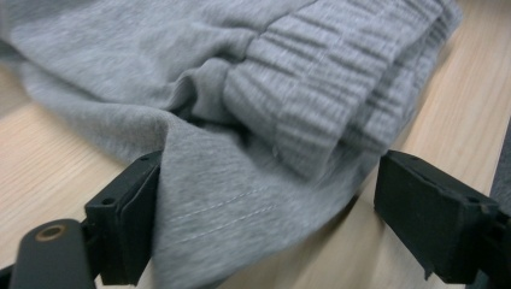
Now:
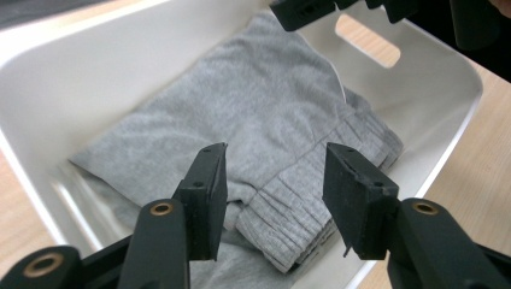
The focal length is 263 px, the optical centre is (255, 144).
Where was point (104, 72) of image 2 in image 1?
out of view
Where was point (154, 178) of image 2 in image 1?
out of view
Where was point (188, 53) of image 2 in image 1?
out of view
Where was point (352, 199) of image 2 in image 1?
on the gripper
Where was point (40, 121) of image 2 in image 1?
out of view
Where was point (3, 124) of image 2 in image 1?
out of view
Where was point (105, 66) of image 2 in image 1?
out of view
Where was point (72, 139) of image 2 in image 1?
out of view
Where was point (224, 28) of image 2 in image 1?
out of view
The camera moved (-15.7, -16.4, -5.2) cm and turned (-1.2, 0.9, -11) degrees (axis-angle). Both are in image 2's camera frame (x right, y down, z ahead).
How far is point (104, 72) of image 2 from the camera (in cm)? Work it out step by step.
Same point in image 1: out of view, so can't triangulate
Depth by eye: about 18.5 cm
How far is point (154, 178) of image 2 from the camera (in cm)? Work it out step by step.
Same point in image 1: out of view, so can't triangulate
Depth by eye: about 19.2 cm
